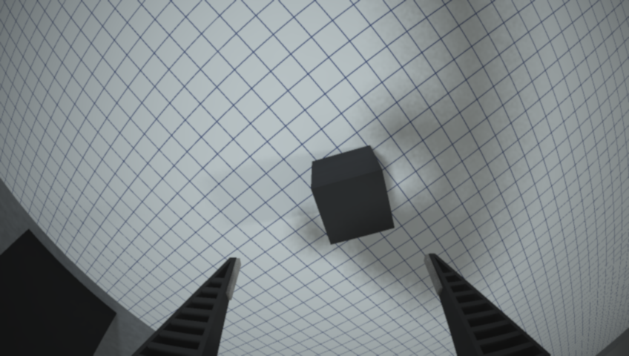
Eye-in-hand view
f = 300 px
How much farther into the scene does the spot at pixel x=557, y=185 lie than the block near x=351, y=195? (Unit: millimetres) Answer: 46
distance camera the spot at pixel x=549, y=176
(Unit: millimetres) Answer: 226
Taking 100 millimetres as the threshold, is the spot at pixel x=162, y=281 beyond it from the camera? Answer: yes
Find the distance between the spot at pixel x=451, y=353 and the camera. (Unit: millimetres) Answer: 343
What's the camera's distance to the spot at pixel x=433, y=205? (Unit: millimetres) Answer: 239
